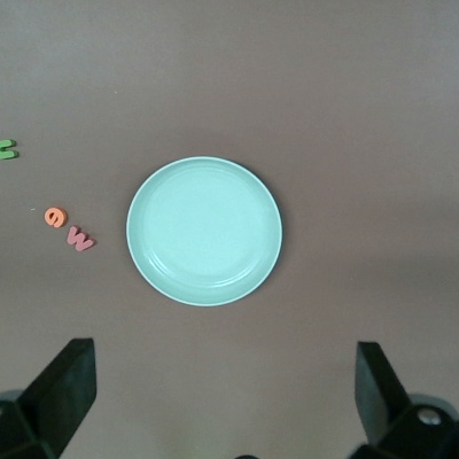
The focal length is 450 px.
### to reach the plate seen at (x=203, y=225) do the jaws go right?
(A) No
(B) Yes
A

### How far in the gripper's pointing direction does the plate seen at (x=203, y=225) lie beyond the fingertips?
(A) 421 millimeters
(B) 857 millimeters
A

